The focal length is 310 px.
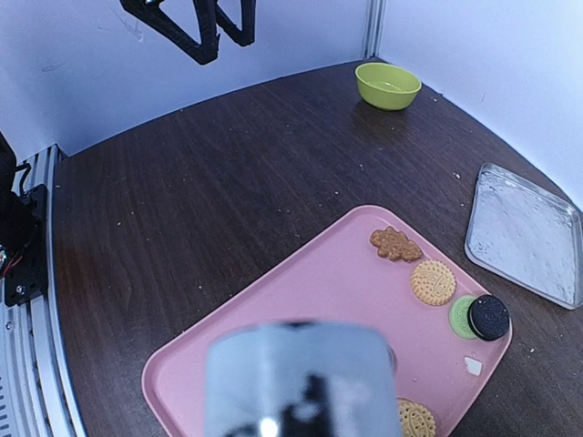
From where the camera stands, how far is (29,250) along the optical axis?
0.949 ft

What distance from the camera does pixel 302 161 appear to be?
0.40 m

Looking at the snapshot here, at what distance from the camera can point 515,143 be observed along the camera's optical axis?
462mm

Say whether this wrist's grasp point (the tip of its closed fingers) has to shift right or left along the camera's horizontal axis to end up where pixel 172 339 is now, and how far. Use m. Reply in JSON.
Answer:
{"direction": "left", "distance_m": 0.116}

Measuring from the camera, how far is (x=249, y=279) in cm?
29.6

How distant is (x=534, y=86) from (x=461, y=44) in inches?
6.50

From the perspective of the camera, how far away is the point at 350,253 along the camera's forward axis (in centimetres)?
31.1

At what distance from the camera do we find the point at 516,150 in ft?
1.45

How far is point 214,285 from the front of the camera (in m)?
0.29

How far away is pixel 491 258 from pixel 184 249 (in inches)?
13.60

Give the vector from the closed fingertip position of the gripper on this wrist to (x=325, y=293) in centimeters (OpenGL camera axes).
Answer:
(2.6, -1.8, -19.2)

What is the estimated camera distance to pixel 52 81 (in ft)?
1.20

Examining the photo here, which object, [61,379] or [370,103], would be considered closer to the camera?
[61,379]

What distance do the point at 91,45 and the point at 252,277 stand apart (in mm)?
449

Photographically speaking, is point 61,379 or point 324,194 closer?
point 61,379

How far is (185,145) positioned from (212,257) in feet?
0.66

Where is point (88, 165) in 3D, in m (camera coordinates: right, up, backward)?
(-0.324, 0.080, -0.404)

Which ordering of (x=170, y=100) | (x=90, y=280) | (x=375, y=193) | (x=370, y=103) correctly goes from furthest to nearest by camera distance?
(x=170, y=100), (x=370, y=103), (x=375, y=193), (x=90, y=280)

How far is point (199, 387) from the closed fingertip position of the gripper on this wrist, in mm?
182

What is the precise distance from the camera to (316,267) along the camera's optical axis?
301mm

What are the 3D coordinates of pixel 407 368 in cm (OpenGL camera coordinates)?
(9.8, -13.3, -23.7)

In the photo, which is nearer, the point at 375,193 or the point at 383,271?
the point at 383,271

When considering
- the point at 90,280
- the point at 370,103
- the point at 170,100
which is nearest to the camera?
the point at 90,280

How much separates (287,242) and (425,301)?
15.3 cm

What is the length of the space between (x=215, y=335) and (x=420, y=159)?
1.138ft

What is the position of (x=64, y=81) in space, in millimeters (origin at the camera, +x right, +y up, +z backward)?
(-387, 225, -380)

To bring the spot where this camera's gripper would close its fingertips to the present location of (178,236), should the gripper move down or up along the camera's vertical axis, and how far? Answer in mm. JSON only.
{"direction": "up", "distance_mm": 32}
